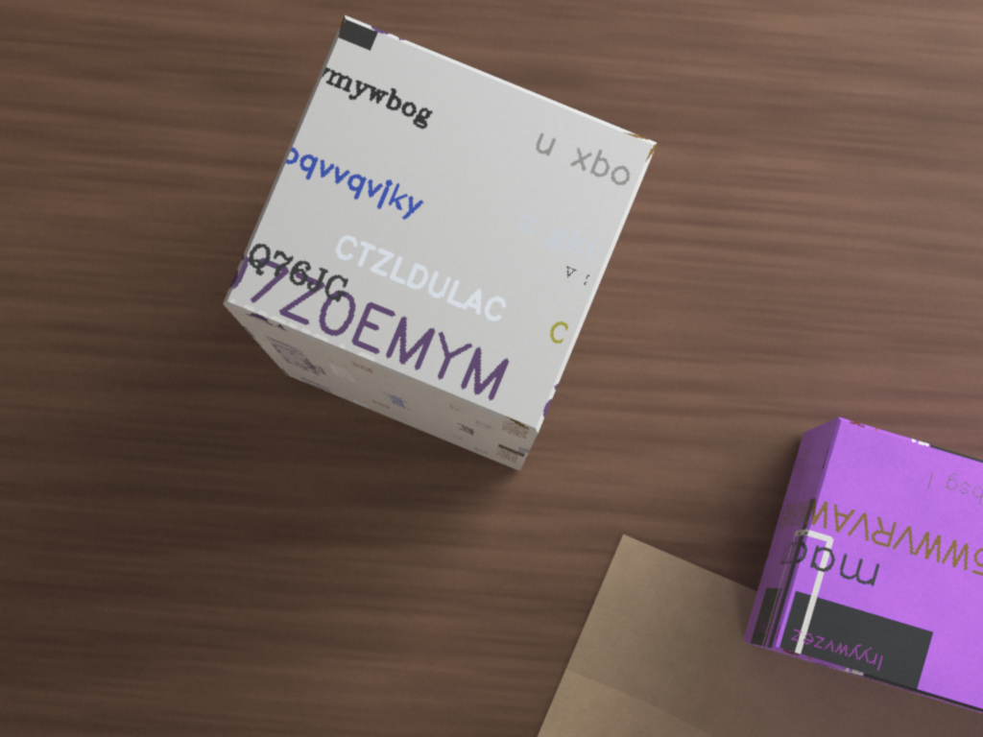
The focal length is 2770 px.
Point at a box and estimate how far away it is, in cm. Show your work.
Pixel: (435, 241)
Opposite edges: (275, 178), (588, 307)
Size in the image = sqrt((588 - 275)^2 + (307 - 178)^2) = 339 px
Physical size: about 7.3 cm
Distance from the camera = focal length * physical size / size in the image = 2770 * 7.3 / 339 = 59.6 cm
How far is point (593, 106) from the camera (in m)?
0.806
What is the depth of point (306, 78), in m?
0.806
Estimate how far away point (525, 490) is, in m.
0.797
